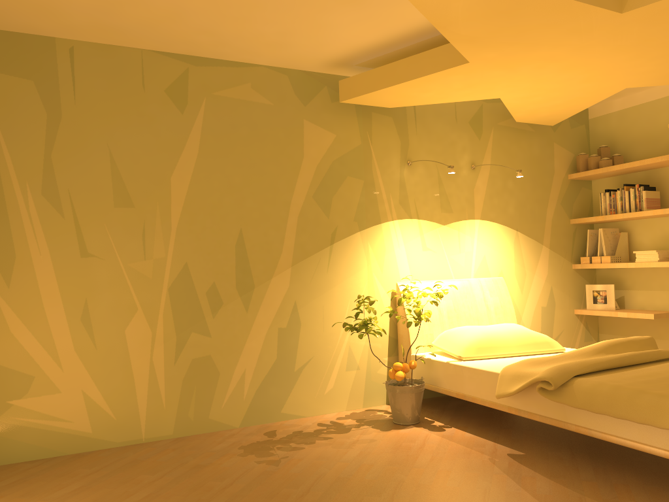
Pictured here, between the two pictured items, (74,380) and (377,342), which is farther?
(377,342)

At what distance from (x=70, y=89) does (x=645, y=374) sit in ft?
11.5

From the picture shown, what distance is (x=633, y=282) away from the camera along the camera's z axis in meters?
4.94

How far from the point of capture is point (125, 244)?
3.48 metres

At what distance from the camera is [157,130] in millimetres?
3593

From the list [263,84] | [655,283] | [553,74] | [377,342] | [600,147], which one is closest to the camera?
[553,74]

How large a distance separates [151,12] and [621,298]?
14.2ft

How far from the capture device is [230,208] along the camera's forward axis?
3779 mm

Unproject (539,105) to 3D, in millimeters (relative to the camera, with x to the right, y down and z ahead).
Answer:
(1510, -1068, 4257)

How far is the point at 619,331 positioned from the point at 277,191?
329cm

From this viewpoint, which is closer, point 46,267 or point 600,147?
point 46,267

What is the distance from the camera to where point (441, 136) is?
15.0ft

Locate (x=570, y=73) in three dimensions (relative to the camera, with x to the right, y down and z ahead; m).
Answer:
(1.45, -1.09, 3.55)

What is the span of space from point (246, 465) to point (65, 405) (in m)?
1.14

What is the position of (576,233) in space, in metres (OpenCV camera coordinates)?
(2.17, -0.16, 5.19)

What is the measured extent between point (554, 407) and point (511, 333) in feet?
3.39

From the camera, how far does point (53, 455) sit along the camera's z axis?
10.7ft

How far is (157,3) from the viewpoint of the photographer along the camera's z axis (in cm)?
299

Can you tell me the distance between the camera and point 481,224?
15.4 feet

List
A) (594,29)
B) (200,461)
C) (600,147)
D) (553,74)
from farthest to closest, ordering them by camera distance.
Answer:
1. (600,147)
2. (553,74)
3. (200,461)
4. (594,29)

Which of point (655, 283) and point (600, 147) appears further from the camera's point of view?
point (600, 147)

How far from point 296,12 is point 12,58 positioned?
162 centimetres

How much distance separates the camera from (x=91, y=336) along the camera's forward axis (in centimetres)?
337
